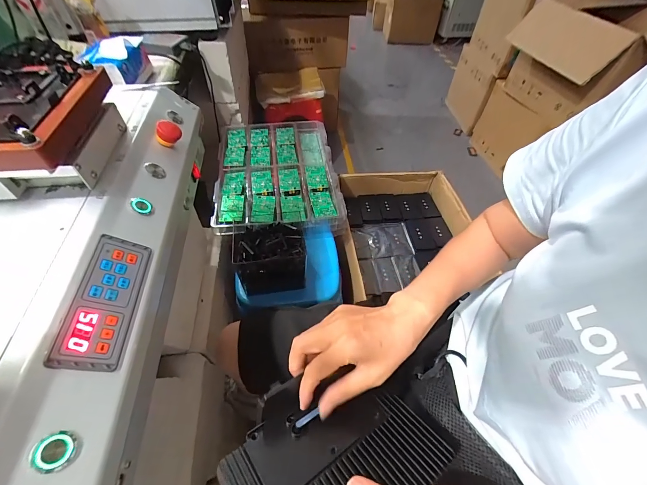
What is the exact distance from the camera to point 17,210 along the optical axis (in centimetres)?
28.2

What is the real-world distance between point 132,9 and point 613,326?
1.15 meters

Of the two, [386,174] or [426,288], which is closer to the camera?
[426,288]

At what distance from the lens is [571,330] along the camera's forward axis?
0.21 metres

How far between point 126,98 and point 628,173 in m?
0.54

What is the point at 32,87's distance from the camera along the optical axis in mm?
287

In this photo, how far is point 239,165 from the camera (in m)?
0.91

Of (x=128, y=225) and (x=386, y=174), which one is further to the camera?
(x=386, y=174)

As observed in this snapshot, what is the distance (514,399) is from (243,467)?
9.68 inches

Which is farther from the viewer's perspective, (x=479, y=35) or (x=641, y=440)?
(x=479, y=35)

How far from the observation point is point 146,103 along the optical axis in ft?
1.33

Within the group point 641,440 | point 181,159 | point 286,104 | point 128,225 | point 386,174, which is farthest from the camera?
point 286,104

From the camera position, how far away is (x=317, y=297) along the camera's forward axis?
741 mm

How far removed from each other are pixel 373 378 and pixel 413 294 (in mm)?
101

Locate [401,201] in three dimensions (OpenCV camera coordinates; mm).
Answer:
(295, -155, 1136)

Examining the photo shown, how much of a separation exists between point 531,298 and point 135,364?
0.32 meters

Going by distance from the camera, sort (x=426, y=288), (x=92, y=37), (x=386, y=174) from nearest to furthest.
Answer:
1. (x=426, y=288)
2. (x=92, y=37)
3. (x=386, y=174)

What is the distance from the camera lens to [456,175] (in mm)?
1598

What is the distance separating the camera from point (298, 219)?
79.6 centimetres

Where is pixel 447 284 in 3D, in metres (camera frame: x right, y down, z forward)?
(0.144, 0.049, 0.348)

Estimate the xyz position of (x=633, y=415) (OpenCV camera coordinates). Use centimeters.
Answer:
(18.6, 10.4, 17.9)

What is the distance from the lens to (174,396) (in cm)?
48.8

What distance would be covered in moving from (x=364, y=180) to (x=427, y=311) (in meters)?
0.81
